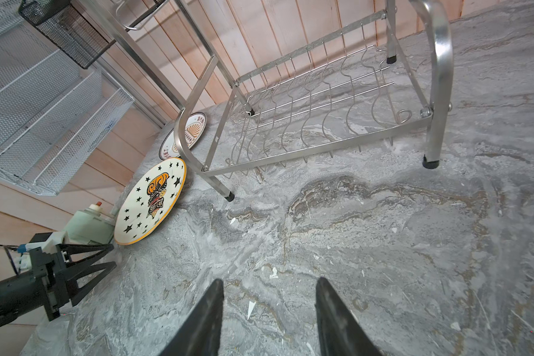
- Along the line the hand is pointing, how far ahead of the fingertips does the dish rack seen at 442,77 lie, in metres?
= 0.122
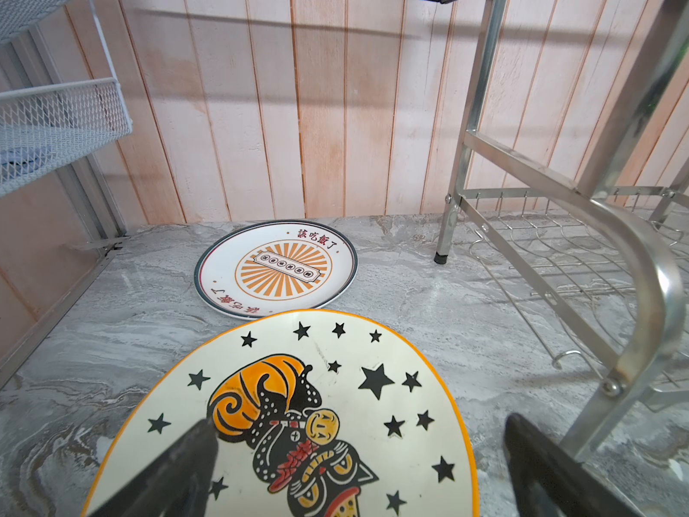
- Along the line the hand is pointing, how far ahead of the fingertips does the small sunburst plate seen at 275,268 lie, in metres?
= 0.246
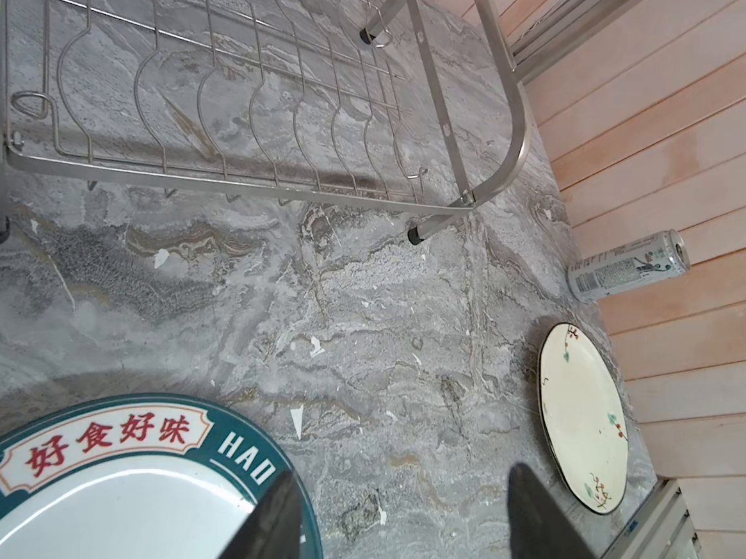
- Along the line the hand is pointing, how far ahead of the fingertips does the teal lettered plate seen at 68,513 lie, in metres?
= 0.069
